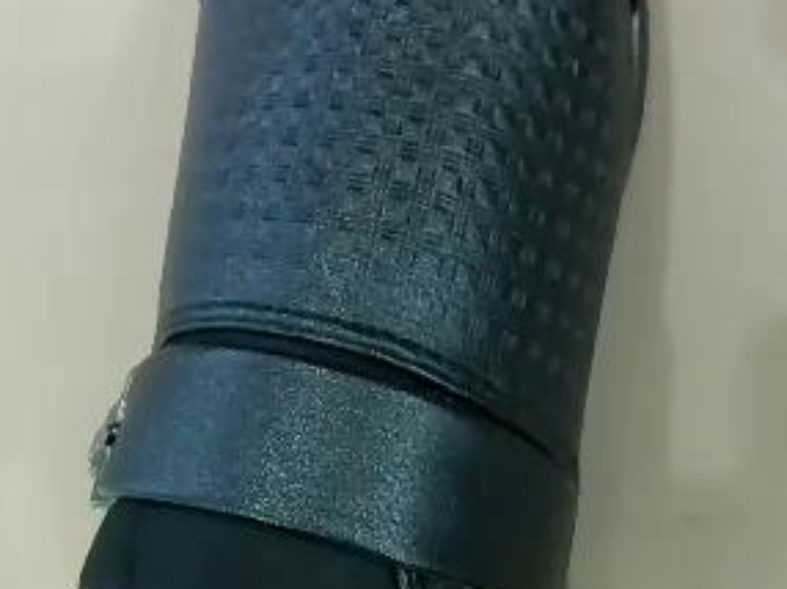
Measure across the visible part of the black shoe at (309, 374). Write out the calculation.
Real span ~ 6.5 cm
Endpoints: (146, 356), (584, 405)
Apparent span = sqrt((584 - 146)**2 + (405 - 356)**2) = 441 px
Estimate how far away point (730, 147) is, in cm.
17.4
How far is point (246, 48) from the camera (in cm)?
14.6
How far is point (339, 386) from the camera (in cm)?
12.8
